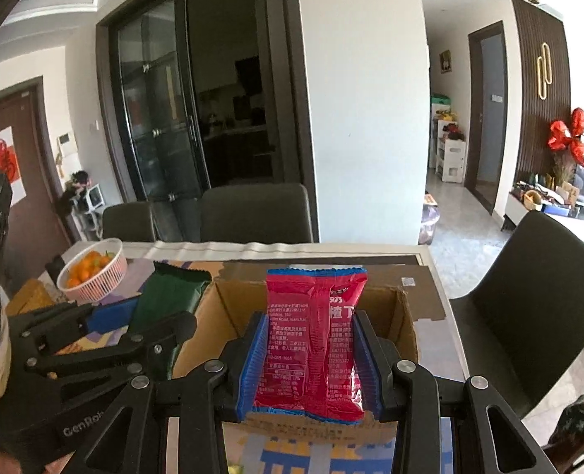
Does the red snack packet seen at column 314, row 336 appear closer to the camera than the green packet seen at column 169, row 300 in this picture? Yep.
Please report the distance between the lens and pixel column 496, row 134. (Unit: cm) 216.5
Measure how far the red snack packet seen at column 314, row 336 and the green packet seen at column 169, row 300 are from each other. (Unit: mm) 97
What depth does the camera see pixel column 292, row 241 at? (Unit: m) 0.753
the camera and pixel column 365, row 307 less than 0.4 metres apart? Yep.
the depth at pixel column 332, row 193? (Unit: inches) 53.5
